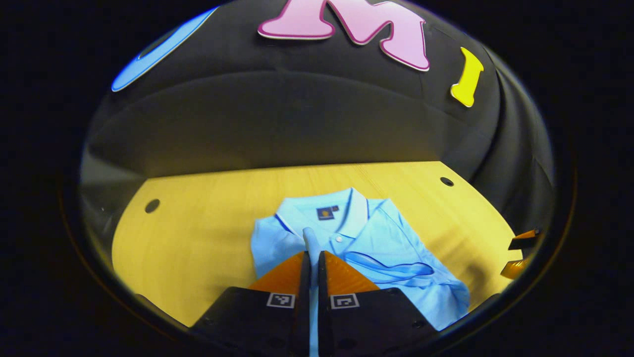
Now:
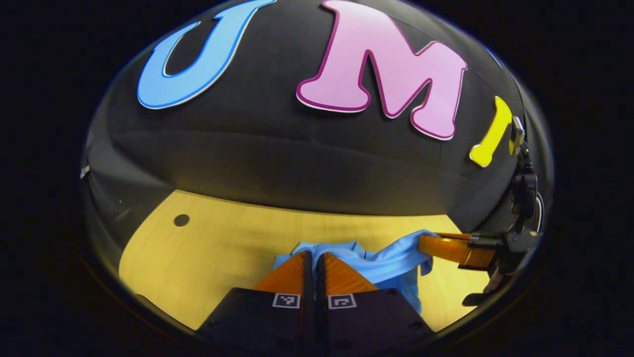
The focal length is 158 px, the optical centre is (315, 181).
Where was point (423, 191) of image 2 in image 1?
[413, 128]
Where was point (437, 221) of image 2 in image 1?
[434, 167]
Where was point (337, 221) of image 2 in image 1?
[324, 173]
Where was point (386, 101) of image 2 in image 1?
[351, 31]
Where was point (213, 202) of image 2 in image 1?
[182, 179]
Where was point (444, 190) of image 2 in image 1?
[434, 129]
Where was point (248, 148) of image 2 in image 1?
[208, 96]
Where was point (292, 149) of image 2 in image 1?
[257, 85]
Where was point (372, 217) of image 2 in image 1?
[364, 166]
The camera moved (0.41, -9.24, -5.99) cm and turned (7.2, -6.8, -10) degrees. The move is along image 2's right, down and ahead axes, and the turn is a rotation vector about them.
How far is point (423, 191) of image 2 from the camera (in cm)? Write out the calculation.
Match in image 1: (413, 128)
Lens distortion: too large to triangulate
Depth ~ 35.8 cm
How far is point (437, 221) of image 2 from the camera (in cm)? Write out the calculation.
Match in image 1: (434, 167)
Lens distortion: too large to triangulate
Depth ~ 44.7 cm
